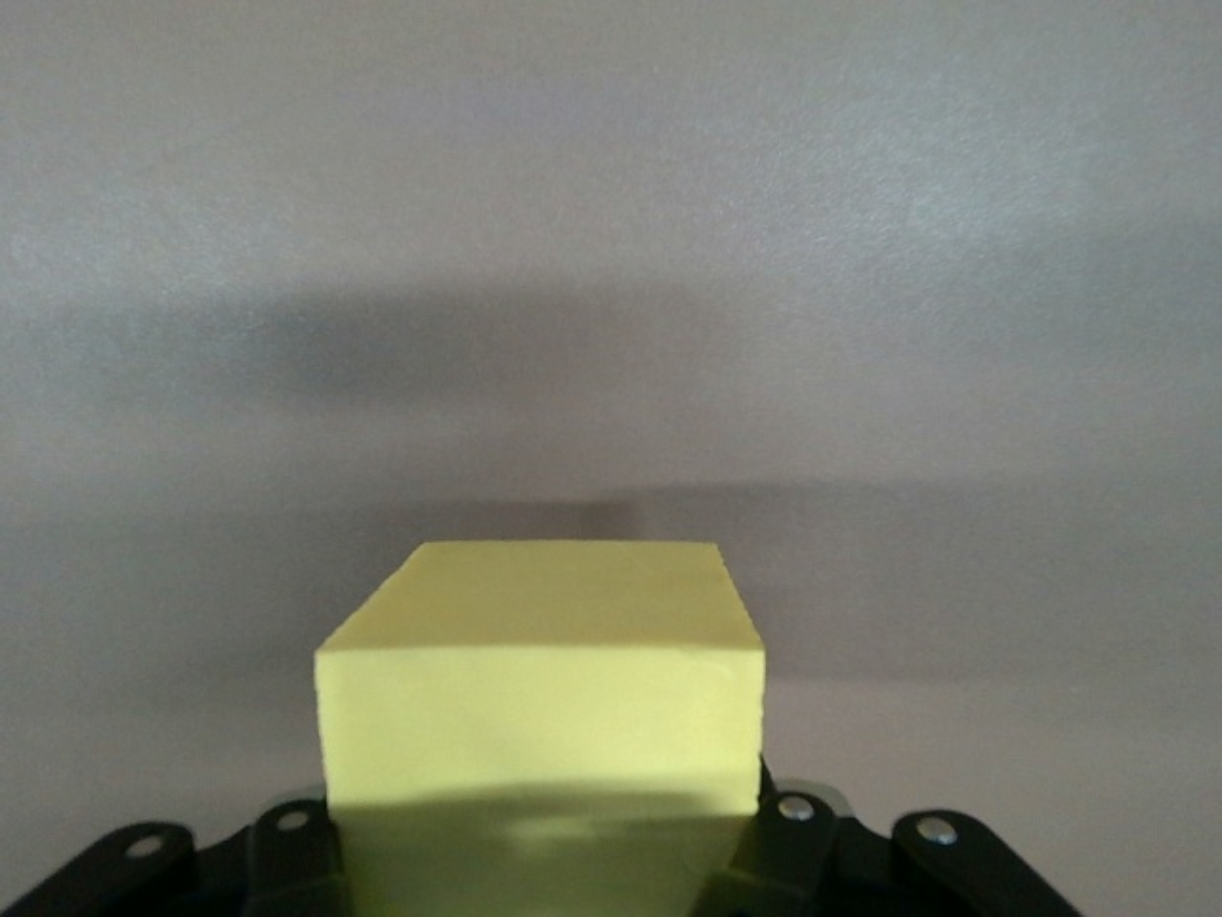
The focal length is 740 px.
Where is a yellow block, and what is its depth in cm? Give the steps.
Pixel: (541, 707)
Endpoints: (321, 728), (760, 728)
Apparent size = 760 - 321 = 439 px
Real size ~ 6.2 cm
Depth = focal length * real size / apparent size = 740 * 6.2 / 439 = 10.5 cm
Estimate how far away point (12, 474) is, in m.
0.216
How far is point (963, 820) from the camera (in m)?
0.105
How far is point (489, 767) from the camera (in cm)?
10.3
